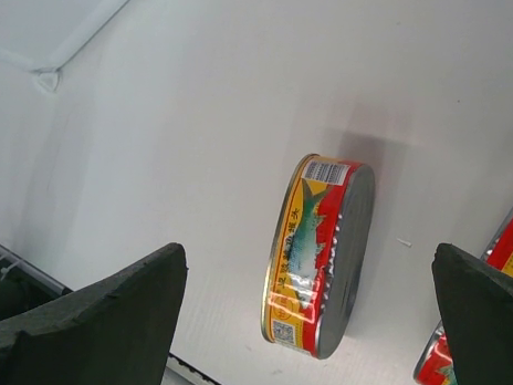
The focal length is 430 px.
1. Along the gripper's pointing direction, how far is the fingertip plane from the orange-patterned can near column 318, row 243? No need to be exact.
77 mm
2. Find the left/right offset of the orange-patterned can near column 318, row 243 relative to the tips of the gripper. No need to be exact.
Right: 5 mm
